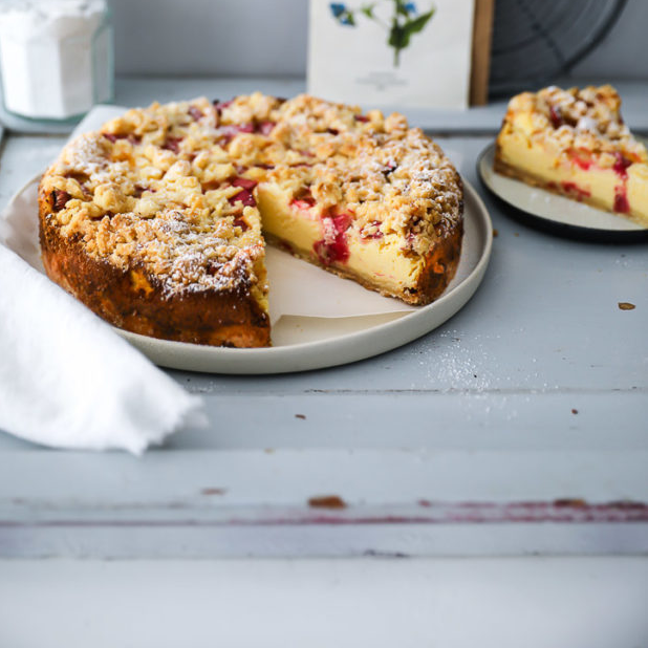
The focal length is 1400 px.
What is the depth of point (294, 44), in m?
1.115
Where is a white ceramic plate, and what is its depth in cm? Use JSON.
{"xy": [308, 289], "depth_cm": 85.1}
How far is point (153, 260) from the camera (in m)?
0.796
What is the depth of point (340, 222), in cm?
85.5
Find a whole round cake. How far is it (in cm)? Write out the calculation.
Pixel: (242, 193)
Opposite edges: (39, 229), (461, 193)
Size in the image = √((461 − 39)² + (229 − 193)²) = 424 px
True size ≈ 25.7 cm
Distance = focal length × true size ÷ size in the image = 1400 × 25.7 ÷ 424 = 84.9 cm
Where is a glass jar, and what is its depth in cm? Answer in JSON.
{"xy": [51, 31], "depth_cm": 99.1}
